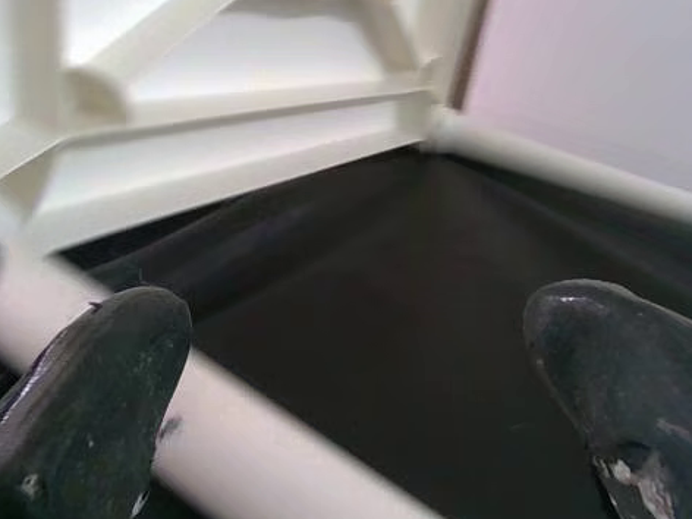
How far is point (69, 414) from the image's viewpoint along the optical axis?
0.062 m

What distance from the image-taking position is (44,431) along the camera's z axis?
0.060 metres

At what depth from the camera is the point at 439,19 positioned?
0.539 m

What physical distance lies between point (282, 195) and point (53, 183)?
183 mm

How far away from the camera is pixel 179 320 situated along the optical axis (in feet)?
0.301

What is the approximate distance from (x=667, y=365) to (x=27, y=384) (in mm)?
75

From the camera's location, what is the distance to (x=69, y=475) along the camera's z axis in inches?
2.36

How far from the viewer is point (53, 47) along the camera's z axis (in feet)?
0.752

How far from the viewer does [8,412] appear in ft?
0.203

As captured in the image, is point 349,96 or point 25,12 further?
point 349,96

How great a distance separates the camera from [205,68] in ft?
1.002

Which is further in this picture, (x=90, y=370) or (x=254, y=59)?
(x=254, y=59)

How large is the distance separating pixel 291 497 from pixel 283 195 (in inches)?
10.87

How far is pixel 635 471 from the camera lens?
0.074m

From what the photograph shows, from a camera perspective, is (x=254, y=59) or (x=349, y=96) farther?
(x=349, y=96)

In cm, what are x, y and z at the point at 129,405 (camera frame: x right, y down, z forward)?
(-2.7, 1.8, 7.3)

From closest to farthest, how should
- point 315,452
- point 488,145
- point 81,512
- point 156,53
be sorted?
point 81,512 → point 315,452 → point 156,53 → point 488,145

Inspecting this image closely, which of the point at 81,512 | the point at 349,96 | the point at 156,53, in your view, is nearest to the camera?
the point at 81,512

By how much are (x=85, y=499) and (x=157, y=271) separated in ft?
0.822

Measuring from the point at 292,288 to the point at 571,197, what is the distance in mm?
350

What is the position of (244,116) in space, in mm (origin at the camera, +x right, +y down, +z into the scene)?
(-61, -86, 350)

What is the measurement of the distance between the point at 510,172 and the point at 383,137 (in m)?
0.149

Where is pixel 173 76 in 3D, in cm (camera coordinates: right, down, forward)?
(-8.6, -9.1, 28.9)
